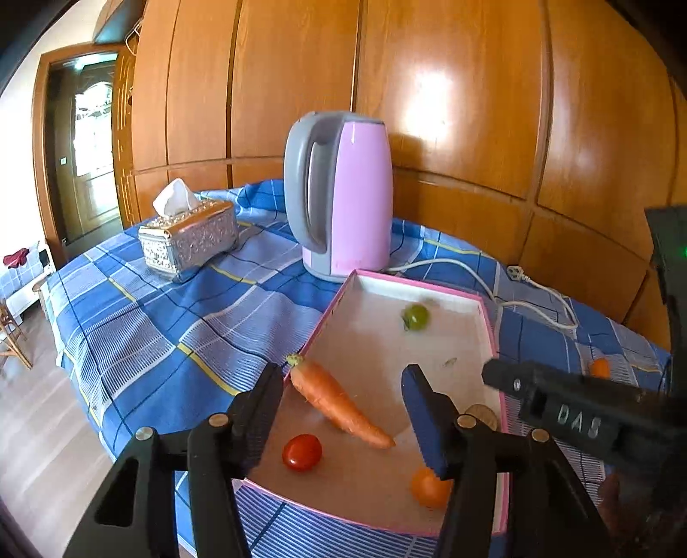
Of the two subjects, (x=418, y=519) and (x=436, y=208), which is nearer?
(x=418, y=519)

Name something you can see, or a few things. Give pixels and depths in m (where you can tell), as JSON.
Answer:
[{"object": "pink tray", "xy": [489, 326]}, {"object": "pink kettle", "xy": [343, 193], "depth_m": 0.312}]

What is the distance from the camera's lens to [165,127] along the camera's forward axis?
643 mm

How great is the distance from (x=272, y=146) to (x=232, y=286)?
0.40 meters

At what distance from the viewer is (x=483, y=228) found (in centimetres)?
45.5

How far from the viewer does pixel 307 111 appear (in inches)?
18.83

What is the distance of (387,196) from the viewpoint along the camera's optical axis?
347 millimetres

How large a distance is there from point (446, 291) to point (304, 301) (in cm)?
18.8

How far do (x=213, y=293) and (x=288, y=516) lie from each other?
12.18 inches

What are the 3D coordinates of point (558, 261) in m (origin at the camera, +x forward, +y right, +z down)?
(0.402, 0.447, -0.078)

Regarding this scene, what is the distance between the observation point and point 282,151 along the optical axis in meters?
0.56

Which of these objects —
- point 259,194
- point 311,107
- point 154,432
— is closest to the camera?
point 154,432

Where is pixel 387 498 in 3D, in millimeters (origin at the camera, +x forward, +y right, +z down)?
(145, 33, 141)

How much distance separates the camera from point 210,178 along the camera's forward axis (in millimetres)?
682

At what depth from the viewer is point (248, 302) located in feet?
1.10

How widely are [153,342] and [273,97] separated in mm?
586

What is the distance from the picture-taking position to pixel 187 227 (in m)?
0.35

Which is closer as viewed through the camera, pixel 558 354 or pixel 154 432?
pixel 154 432
